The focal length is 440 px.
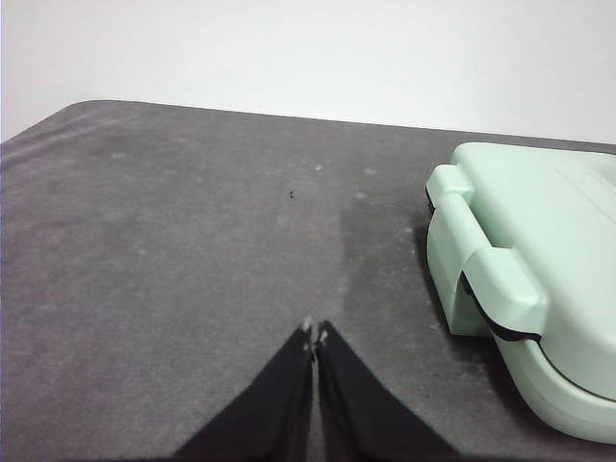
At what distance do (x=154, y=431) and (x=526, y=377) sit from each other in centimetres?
19.5

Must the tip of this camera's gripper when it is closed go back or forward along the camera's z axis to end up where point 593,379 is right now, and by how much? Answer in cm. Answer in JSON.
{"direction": "forward", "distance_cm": 7.0}

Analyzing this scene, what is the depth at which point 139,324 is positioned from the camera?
290 mm

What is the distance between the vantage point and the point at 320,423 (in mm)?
241

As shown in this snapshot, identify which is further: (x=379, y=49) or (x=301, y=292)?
(x=379, y=49)

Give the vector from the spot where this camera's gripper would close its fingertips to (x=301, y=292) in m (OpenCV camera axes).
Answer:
(-0.011, 0.016, 0.208)

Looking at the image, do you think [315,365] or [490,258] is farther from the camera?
[490,258]

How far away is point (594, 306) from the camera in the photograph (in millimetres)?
204

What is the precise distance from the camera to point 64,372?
0.253m

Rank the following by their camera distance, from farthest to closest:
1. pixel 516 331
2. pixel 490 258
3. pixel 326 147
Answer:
pixel 326 147
pixel 490 258
pixel 516 331

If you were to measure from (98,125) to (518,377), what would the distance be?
58.5cm

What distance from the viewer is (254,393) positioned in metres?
0.084

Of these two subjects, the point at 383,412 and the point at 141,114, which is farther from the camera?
the point at 141,114

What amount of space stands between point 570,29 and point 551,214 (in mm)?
499

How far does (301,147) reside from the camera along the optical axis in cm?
58.9

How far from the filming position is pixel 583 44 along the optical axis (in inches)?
25.26

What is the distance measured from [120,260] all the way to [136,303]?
0.187ft

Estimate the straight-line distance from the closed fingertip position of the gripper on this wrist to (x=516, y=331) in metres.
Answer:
0.142

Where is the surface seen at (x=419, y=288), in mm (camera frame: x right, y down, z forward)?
(82, 45, 346)

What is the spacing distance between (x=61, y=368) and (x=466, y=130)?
0.649 meters

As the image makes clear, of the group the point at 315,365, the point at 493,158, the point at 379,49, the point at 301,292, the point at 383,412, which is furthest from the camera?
the point at 379,49

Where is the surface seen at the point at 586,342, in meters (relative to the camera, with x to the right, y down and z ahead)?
(0.119, 0.049, 0.193)

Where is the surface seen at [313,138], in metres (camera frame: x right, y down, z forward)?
(-0.003, -0.133, 0.623)

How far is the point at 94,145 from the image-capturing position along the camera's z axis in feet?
1.757

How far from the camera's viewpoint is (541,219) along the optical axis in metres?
0.273

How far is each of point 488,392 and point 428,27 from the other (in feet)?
1.777

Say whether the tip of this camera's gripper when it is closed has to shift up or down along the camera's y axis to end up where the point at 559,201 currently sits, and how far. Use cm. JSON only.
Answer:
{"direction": "up", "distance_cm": 5.0}
